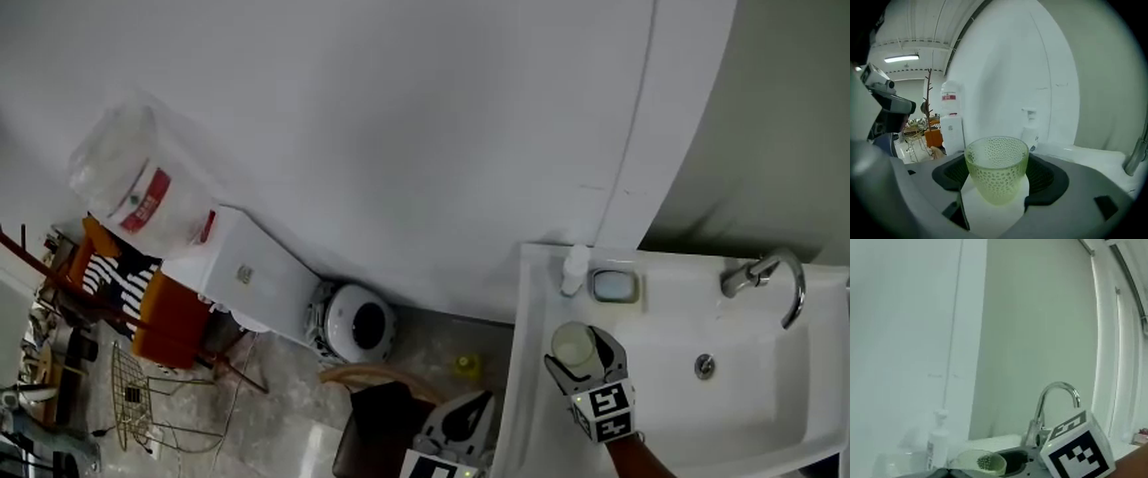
Of the spot at pixel [1107, 379] and the cup at [982, 462], the one sitting further away is the spot at pixel [1107, 379].
The straight-line distance between the cup at [982, 462] and the spot at pixel [985, 411] is 44 centimeters.
The distance between the lens and the spot at pixel [1038, 249] is 105 centimeters.
